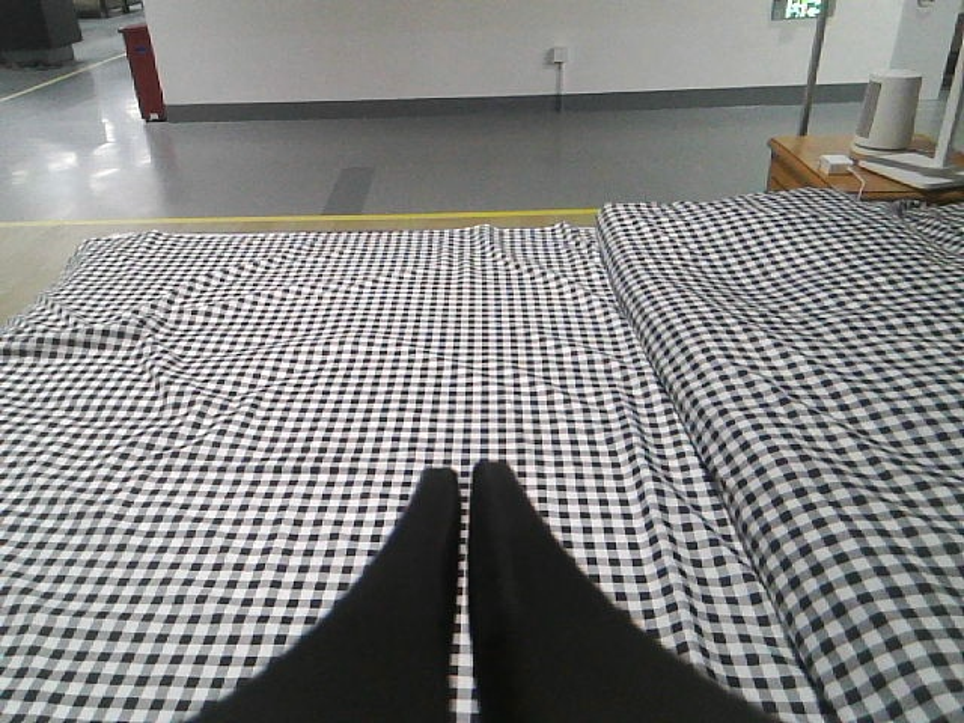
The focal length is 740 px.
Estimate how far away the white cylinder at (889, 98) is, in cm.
167.4
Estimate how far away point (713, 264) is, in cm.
115.4
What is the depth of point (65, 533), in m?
0.760
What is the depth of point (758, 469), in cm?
71.2
